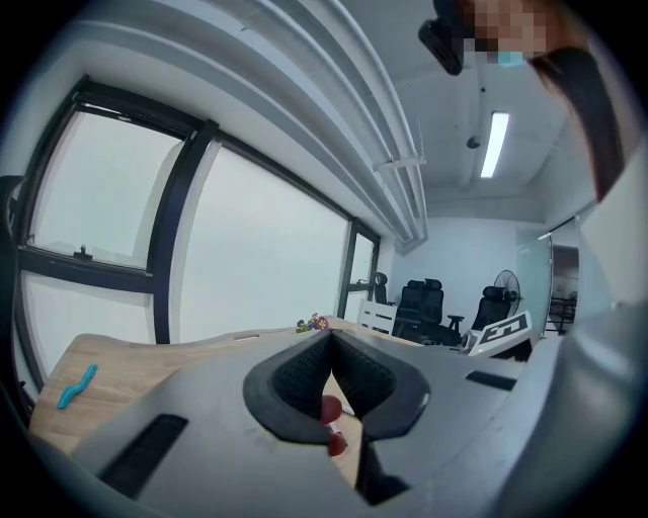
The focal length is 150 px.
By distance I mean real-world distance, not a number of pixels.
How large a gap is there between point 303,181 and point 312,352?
1.288 metres

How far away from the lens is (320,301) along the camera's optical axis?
5.127 ft

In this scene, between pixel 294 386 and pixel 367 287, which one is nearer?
pixel 294 386

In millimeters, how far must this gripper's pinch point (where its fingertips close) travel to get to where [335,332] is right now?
8

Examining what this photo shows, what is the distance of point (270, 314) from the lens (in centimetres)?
110.0

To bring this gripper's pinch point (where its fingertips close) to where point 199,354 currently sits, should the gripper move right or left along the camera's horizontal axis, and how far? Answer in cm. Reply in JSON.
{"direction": "left", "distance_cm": 43.7}

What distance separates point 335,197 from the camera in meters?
1.414

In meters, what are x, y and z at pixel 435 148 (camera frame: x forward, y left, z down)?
(1.923, -1.837, -1.837)

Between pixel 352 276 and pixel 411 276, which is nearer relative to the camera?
pixel 352 276

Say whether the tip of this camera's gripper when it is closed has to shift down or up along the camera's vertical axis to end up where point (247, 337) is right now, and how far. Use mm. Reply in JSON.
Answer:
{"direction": "down", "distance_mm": 306}

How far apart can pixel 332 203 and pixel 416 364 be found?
1.550 m

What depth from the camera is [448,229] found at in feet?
8.774

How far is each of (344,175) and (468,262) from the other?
2960 millimetres

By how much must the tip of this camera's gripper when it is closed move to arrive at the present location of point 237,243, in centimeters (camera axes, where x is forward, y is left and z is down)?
(76.7, 57.2, -13.7)

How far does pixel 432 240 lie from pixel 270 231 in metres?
3.180

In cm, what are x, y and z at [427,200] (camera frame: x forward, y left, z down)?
(301.7, -231.0, -128.4)

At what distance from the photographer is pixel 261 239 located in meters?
1.011

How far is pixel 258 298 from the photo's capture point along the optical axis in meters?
1.016

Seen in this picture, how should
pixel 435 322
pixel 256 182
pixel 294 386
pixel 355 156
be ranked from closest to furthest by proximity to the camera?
1. pixel 294 386
2. pixel 256 182
3. pixel 355 156
4. pixel 435 322

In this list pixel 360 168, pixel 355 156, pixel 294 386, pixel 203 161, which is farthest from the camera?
pixel 360 168

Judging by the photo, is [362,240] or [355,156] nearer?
[355,156]

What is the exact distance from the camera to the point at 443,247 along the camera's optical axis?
105.10 inches

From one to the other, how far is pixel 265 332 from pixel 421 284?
104.47 inches

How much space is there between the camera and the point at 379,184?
1.414 metres

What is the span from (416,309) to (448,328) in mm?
601

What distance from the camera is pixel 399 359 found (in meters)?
0.063

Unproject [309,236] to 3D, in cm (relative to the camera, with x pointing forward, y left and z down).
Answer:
(137.1, 16.1, -18.6)
